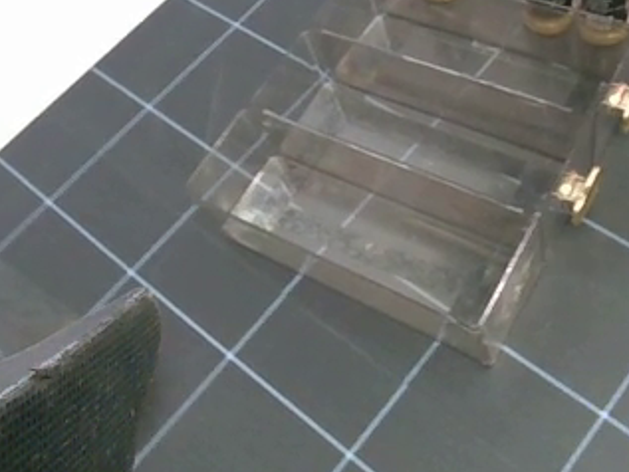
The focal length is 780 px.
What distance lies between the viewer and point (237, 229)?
573 millimetres

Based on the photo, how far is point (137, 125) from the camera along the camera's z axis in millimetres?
655

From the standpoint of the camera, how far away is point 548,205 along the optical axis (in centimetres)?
45.7

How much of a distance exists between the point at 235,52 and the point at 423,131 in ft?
0.63

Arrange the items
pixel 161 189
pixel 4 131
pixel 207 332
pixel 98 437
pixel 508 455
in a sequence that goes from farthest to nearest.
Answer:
1. pixel 4 131
2. pixel 161 189
3. pixel 207 332
4. pixel 508 455
5. pixel 98 437

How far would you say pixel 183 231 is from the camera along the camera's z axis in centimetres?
58.9

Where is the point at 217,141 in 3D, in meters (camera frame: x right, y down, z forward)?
(-0.070, -0.070, 0.586)

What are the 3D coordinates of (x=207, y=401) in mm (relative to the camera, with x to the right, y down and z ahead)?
(-68, 107, 517)

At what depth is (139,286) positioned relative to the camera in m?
0.58

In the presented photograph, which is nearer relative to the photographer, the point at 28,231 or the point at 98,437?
the point at 98,437

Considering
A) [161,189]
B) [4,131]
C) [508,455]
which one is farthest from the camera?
[4,131]

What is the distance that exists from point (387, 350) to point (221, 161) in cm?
19.9

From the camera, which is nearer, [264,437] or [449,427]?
[449,427]

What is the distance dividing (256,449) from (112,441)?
37.3cm

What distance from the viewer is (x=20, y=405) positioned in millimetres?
102

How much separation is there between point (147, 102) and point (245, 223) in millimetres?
166

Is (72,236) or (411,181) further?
(72,236)

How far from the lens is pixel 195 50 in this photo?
2.235 ft

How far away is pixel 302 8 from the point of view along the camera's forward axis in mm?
672

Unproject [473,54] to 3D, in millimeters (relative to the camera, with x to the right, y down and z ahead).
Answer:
(124, -142, 598)

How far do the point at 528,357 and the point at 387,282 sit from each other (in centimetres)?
10.7

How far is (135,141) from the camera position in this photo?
25.46 inches

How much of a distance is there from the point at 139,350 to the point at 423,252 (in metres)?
0.39
